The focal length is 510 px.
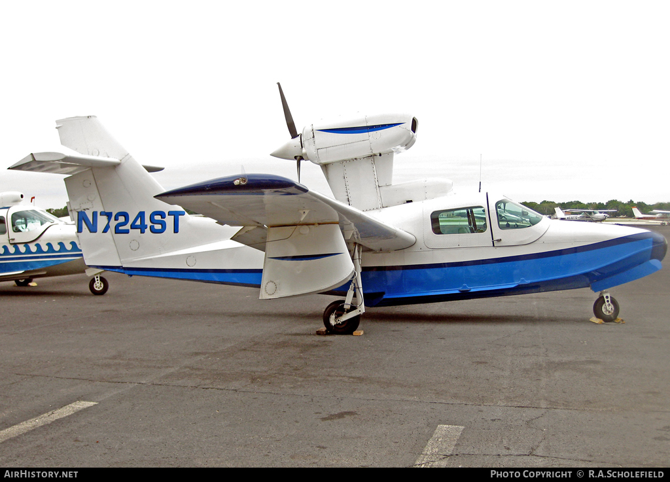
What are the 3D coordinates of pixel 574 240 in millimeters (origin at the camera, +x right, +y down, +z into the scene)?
(3799, -10, 8023)

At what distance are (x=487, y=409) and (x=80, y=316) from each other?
27.5 ft

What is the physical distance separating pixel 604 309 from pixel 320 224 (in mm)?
4645

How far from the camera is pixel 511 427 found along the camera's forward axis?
385 centimetres

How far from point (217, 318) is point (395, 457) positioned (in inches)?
255

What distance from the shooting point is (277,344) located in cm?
708

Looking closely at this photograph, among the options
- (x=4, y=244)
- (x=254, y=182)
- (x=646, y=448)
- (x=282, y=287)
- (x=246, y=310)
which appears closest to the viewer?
(x=646, y=448)

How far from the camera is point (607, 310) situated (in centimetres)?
787

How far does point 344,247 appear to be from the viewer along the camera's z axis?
710cm

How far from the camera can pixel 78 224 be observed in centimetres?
948

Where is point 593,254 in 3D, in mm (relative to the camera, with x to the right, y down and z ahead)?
(4041, 205, 7930)

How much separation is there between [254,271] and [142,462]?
5.76 meters

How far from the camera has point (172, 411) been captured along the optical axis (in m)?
4.43

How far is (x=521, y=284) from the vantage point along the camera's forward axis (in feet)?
26.5

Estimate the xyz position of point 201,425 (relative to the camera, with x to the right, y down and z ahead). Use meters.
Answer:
(-1.07, 1.48, 4.07)

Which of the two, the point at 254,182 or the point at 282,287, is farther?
the point at 282,287

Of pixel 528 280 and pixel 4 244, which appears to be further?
pixel 4 244

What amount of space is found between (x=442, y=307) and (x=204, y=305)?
507 cm

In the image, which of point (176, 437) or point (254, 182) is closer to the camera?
point (176, 437)

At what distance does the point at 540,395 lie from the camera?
4586 mm

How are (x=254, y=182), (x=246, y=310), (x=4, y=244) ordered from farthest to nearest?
(x=4, y=244)
(x=246, y=310)
(x=254, y=182)

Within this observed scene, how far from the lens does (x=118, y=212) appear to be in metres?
9.37

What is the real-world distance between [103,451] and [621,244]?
7.58 metres
